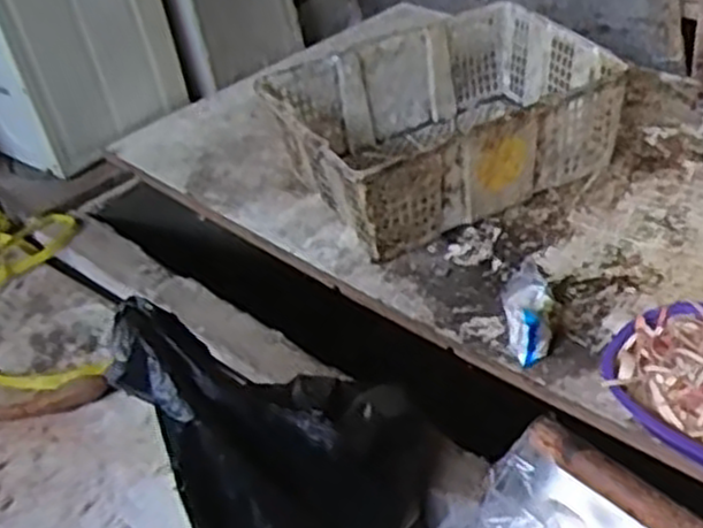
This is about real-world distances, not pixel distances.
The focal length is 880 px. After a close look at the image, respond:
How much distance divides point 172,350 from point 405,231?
515mm

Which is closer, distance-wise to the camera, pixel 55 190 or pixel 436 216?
pixel 436 216

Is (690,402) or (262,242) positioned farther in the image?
(262,242)

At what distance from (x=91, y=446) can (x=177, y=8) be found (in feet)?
2.939

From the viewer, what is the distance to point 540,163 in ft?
4.243

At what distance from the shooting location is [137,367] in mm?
815

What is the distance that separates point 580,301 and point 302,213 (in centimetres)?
50.7

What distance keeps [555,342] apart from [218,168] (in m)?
0.724

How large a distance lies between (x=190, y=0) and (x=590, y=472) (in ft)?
4.578

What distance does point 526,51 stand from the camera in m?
1.514

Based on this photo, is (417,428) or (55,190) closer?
(417,428)

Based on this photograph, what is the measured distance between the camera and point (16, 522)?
1.020m

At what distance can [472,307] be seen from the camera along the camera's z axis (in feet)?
3.767

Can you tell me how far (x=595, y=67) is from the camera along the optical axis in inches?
52.28

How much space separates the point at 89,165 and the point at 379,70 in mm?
562

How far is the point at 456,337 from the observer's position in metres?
1.113

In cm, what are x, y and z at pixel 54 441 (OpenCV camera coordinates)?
(-36.2, 22.0, 112.3)

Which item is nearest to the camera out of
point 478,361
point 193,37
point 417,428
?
point 417,428

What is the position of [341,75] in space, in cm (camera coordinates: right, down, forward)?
(-1.3, -30.0, 143.9)

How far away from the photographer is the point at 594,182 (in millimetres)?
1330

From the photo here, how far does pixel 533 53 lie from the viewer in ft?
4.896

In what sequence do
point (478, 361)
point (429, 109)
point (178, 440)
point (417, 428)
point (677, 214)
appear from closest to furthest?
1. point (178, 440)
2. point (417, 428)
3. point (478, 361)
4. point (677, 214)
5. point (429, 109)

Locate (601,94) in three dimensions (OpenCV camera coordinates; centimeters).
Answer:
(36.7, -24.8, 127.8)
